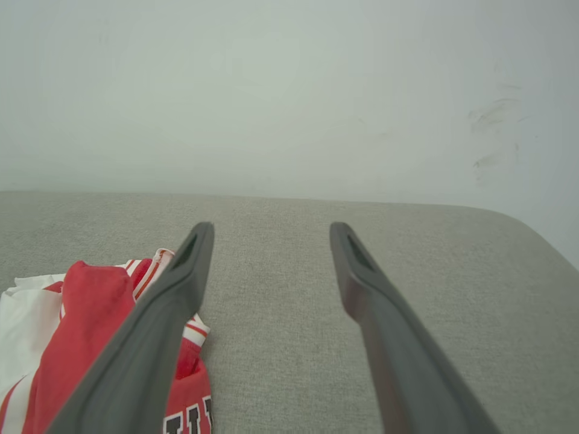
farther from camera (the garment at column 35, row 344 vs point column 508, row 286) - point column 508, row 286
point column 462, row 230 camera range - 0.428 m
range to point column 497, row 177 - 0.632 m
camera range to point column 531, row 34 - 0.501 m
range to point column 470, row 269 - 0.354 m
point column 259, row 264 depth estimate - 0.341 m
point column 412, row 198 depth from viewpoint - 0.664 m
